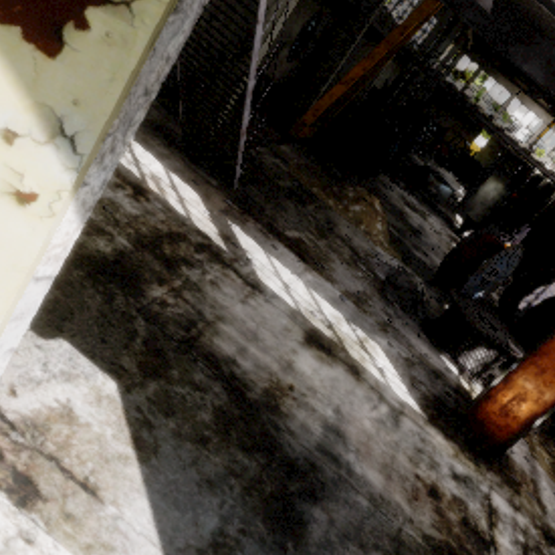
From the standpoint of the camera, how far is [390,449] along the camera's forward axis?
8.39 metres

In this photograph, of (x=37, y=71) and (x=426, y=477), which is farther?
(x=426, y=477)

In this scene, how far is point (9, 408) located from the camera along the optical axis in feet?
15.6

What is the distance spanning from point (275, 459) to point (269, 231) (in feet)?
21.9

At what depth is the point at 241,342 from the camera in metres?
8.15

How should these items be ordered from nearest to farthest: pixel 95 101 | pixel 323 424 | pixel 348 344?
pixel 95 101
pixel 323 424
pixel 348 344

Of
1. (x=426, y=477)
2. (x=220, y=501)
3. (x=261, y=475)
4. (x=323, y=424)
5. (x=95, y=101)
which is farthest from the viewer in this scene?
(x=426, y=477)

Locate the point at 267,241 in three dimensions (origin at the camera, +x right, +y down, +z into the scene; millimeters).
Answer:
(-223, -525, 12049)

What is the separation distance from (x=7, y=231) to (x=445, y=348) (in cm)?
1241

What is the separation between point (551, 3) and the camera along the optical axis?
2351 millimetres

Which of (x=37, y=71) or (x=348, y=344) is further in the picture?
(x=348, y=344)

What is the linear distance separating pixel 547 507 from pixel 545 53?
856 cm

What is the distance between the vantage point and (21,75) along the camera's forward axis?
6.08 feet

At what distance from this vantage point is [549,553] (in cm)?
892

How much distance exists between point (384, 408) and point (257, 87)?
1373 centimetres

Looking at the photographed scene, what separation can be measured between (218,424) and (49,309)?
200 centimetres

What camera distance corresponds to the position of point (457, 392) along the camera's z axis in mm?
12088

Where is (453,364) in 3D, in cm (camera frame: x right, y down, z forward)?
(353, 188, 1330)

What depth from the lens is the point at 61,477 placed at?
177 inches

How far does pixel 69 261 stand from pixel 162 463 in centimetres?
281

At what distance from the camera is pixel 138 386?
6023 millimetres

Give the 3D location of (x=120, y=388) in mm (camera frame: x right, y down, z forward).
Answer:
(-1469, 1056, 5818)

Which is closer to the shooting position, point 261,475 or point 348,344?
point 261,475
